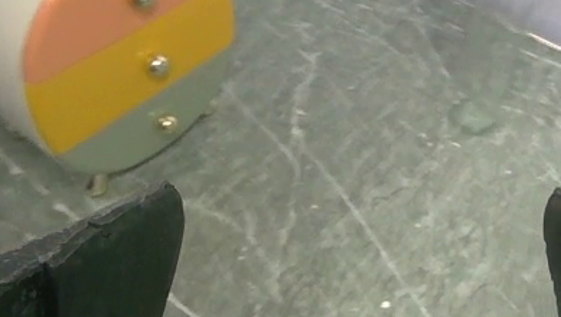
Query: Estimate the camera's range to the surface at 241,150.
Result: around 709 mm
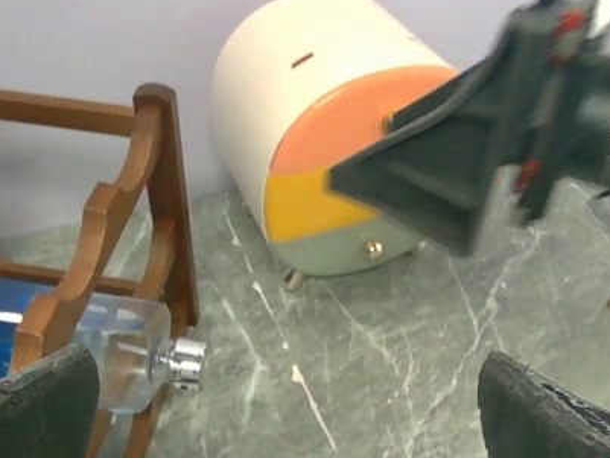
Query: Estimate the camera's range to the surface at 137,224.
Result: around 770 mm
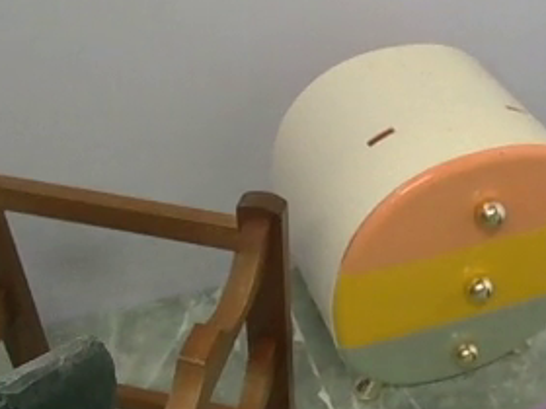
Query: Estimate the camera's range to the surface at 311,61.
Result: around 735 mm
